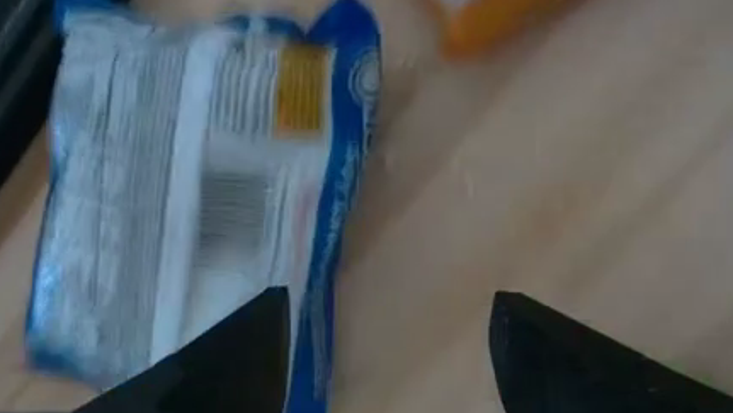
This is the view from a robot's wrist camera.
(1) Check if point (590,9) is closer to camera than point (34,148).
Solution: yep
(2) Check if point (577,396) is closer to camera than point (363,289).
Solution: yep
(3) What's the range from the camera to point (604,206) (mm)? A rough figure will do.
Solution: 150
(4) How far back from the lens is point (625,82) (mm)? A rough figure will do.
Solution: 149
(5) More than 64 mm between the camera and point (471,87)?
Solution: yep
(6) Distance from point (625,82) to point (471,87) (mm)? A rough figure will do.
Solution: 40
